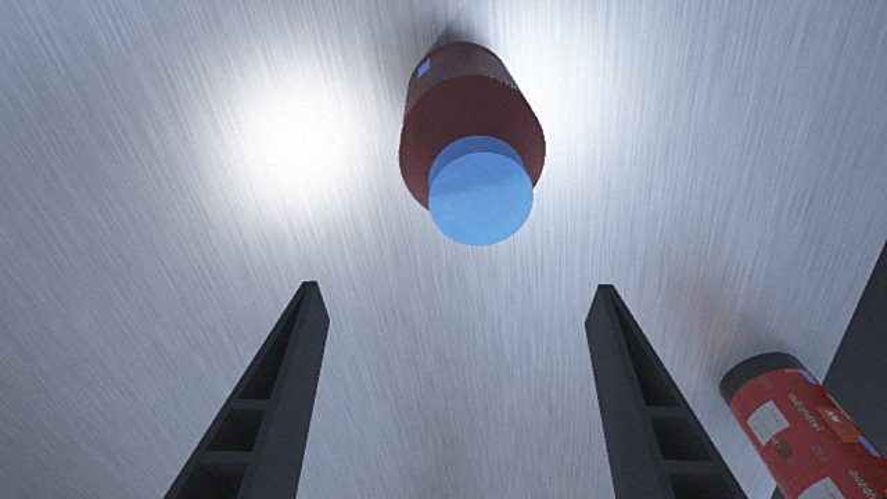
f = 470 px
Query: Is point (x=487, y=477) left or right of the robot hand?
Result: Right.
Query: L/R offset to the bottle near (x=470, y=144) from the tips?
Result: Right 0.3 cm.
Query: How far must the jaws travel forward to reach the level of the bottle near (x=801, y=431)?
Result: Approx. 5.1 cm.
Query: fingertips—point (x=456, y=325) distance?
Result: Approx. 19.5 cm.
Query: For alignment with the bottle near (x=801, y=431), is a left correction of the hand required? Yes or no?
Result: No.
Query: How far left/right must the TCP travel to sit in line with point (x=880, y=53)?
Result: Right 19.4 cm.
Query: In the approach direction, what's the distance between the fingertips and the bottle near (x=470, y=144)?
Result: Approx. 4.7 cm.
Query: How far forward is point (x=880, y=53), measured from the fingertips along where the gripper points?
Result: Approx. 15.3 cm.
